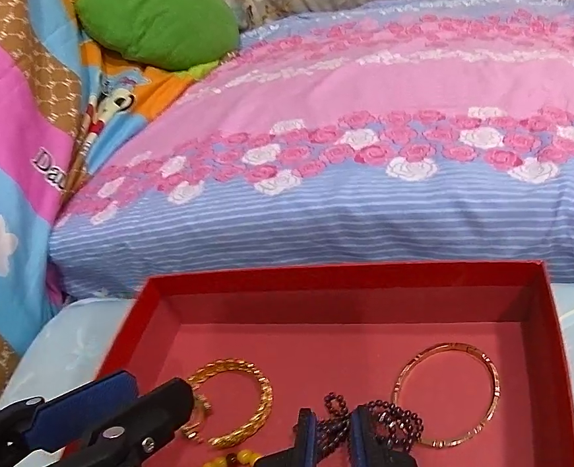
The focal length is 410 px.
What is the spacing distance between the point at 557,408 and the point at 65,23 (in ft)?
2.607

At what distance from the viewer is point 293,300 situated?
0.788 feet

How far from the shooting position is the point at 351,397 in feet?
0.664

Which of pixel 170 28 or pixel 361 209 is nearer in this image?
pixel 361 209

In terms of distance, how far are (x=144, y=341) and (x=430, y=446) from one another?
0.186 meters

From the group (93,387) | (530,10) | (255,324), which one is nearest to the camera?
(93,387)

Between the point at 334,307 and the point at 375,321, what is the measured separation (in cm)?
2.6

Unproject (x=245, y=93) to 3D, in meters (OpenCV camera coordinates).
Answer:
(-0.062, -0.200, 0.557)

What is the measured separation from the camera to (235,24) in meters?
0.831

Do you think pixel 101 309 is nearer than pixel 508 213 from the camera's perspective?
No

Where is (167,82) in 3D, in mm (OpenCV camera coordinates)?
(-215, -277, 680)

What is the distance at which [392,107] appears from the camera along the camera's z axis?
397 mm

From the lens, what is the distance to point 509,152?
11.29 inches

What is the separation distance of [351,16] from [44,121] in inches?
26.04

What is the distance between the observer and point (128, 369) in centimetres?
23.3

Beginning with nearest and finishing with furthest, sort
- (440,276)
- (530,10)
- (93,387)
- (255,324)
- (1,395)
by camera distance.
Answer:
(93,387), (440,276), (255,324), (1,395), (530,10)

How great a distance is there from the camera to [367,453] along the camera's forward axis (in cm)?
8.7

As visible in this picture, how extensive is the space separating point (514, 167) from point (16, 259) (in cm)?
46.8

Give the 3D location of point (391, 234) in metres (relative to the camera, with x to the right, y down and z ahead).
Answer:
(0.072, 0.000, 0.278)

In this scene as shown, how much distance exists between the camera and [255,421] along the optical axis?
204 mm

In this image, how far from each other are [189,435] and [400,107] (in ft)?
1.143

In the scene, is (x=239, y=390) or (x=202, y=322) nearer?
(x=239, y=390)

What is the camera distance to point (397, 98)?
41.2cm
